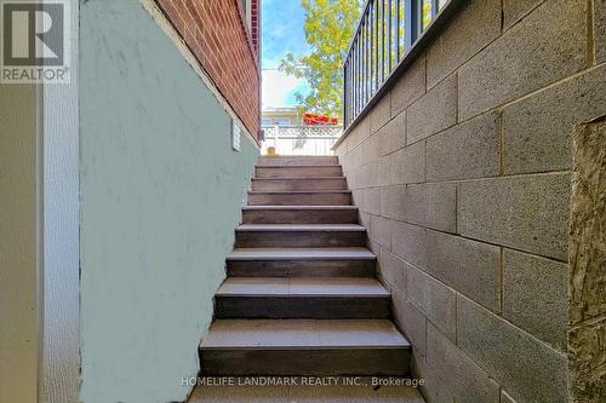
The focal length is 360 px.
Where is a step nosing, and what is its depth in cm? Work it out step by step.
Location: (307, 347)
Endpoints: (200, 347), (409, 345)
Apparent span = √((409 - 200)² + (347 - 345)²) = 209 px
True span ≈ 105.2 cm
Depth = focal length · true span / apparent span = 360 · 105.2 / 209 = 181.2 cm
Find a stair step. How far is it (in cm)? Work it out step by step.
Location: (304, 346)
Endpoints: (200, 346), (409, 349)
Apparent span = √((409 - 200)² + (349 - 346)²) = 209 px
True span ≈ 105.1 cm
Depth = focal length · true span / apparent span = 360 · 105.1 / 209 = 181.0 cm
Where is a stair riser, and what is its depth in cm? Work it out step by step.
Location: (307, 361)
Endpoints: (200, 361), (409, 361)
Apparent span = 409 - 200 = 209 px
True span ≈ 104.7 cm
Depth = focal length · true span / apparent span = 360 · 104.7 / 209 = 180.3 cm
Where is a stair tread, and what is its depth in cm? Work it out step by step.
Location: (304, 334)
Endpoints: (207, 334), (404, 337)
Apparent span = √((404 - 207)² + (337 - 334)²) = 197 px
True span ≈ 105.1 cm
Depth = focal length · true span / apparent span = 360 · 105.1 / 197 = 192.1 cm
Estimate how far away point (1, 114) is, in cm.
85.6
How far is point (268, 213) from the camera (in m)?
3.051
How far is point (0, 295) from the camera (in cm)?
85.9
